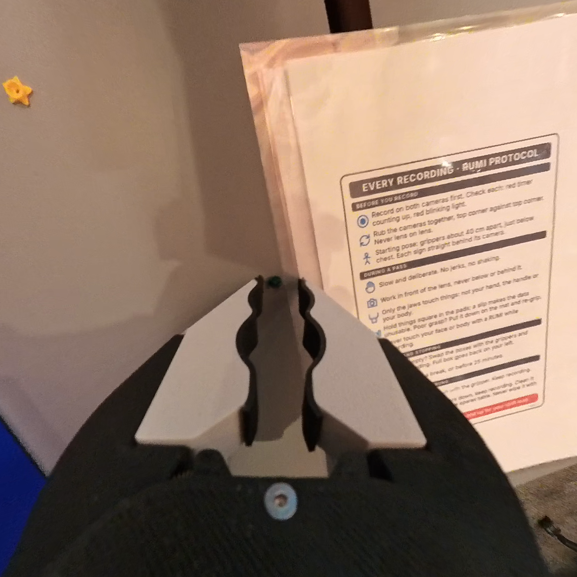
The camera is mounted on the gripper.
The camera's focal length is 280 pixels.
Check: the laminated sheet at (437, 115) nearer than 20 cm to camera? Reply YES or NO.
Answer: YES
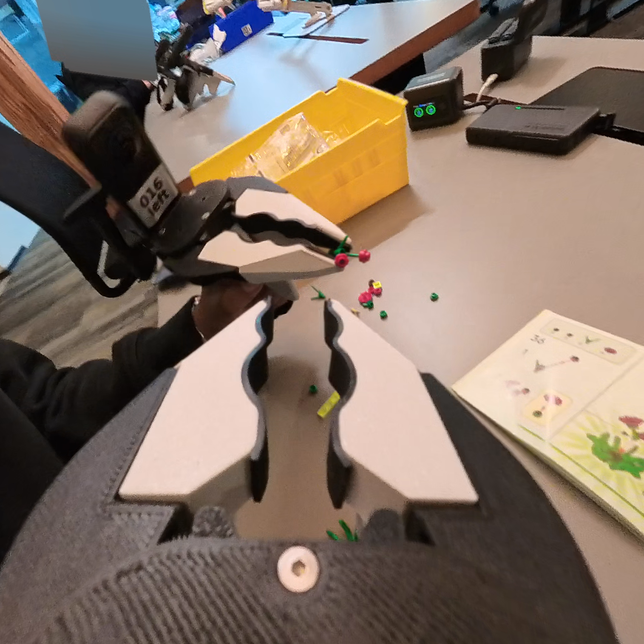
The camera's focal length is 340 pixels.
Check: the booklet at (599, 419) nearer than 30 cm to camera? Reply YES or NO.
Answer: YES
